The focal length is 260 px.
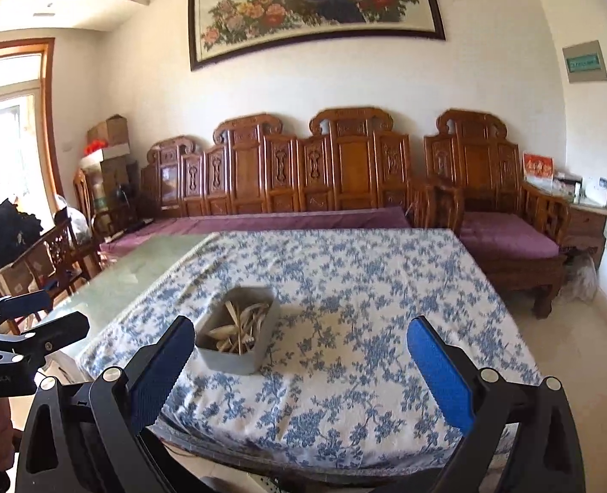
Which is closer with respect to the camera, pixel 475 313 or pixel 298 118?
pixel 475 313

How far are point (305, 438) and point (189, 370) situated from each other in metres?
0.253

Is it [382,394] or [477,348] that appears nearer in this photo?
[382,394]

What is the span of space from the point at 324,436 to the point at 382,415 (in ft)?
0.295

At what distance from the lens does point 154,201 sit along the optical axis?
1.936 metres

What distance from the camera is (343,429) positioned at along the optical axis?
30.5 centimetres

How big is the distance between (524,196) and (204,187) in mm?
2216

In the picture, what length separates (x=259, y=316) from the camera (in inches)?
21.38

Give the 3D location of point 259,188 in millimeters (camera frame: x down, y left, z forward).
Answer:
(-386, 289, 1700)

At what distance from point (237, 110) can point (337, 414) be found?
183.7 cm

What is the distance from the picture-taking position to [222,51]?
1.440 m

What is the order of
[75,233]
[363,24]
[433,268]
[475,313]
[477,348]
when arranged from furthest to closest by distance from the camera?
[75,233]
[363,24]
[433,268]
[475,313]
[477,348]

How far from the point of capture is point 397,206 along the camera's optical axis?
1.510 meters

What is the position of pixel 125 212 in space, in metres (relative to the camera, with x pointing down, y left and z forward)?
(-0.275, 1.423, 1.742)

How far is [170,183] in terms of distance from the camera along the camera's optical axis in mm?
1877

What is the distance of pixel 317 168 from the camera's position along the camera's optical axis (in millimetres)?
1586

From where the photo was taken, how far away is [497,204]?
1.325 meters

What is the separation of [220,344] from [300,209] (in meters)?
1.282

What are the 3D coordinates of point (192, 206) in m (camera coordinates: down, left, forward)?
(-0.299, 0.841, 1.852)

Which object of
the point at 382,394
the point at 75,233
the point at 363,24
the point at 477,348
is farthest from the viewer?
the point at 75,233

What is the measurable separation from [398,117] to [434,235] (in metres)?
0.946

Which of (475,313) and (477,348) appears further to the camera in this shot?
(475,313)

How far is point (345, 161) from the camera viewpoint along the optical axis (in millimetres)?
1537
